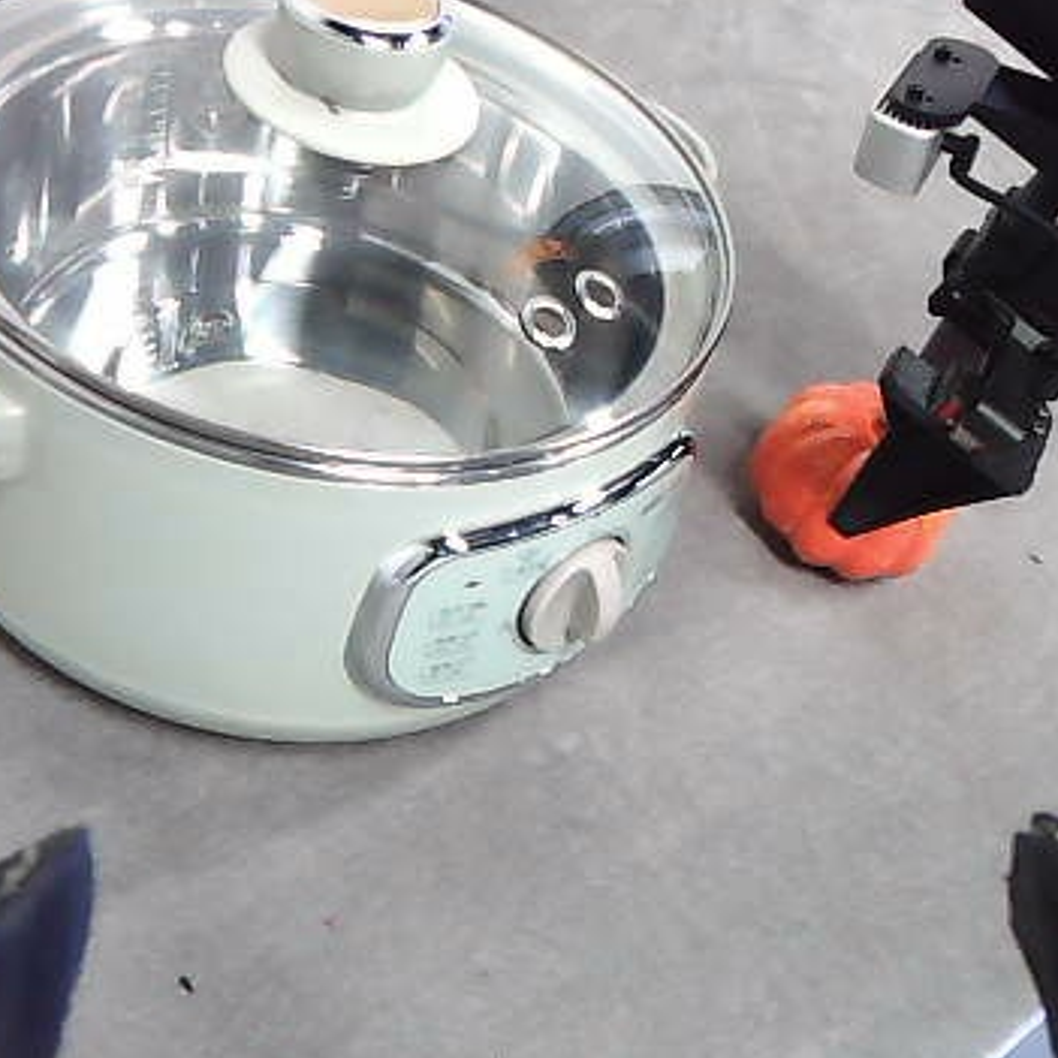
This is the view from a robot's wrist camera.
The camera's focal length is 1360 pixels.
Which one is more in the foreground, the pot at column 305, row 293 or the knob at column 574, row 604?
The knob
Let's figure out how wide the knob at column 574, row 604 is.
3.8 centimetres
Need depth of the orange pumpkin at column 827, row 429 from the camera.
51.9 centimetres
